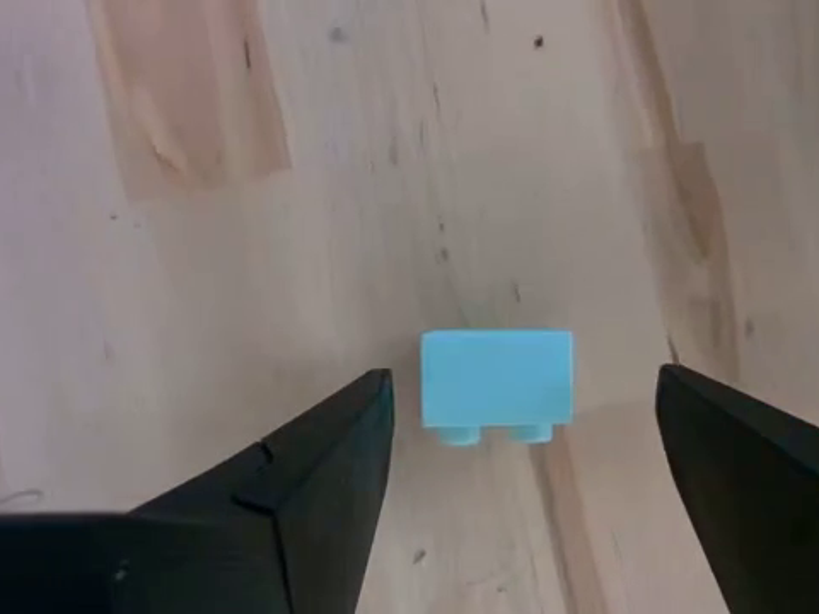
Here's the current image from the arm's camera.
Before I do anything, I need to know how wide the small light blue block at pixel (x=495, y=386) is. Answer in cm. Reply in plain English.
The physical width of the small light blue block at pixel (x=495, y=386) comes out to 2.0 centimetres.
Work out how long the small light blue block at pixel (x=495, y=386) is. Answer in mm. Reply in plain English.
Taking its longest dimension, the small light blue block at pixel (x=495, y=386) measures about 32 millimetres.
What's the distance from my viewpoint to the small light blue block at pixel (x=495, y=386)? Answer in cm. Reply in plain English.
The camera sees the small light blue block at pixel (x=495, y=386) at a depth of 11.6 centimetres.
